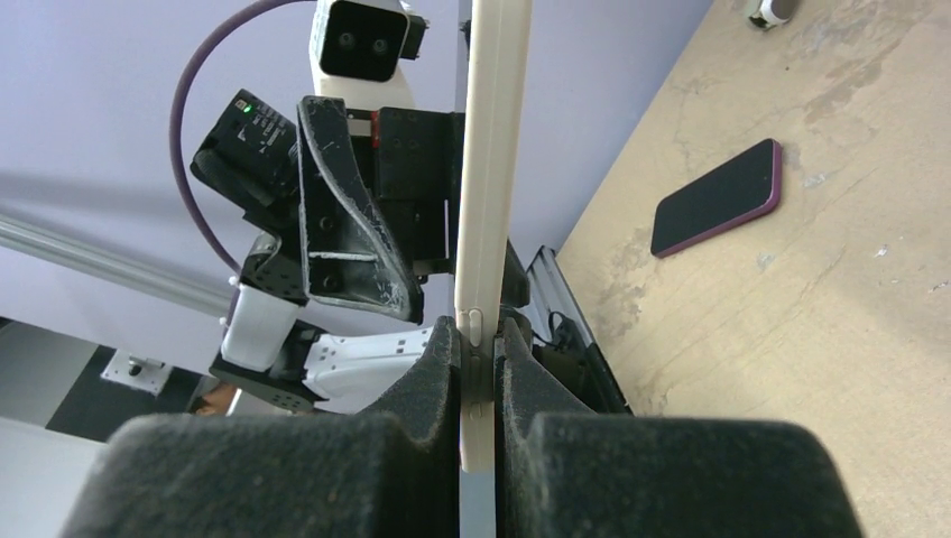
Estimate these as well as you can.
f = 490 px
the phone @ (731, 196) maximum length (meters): 0.144
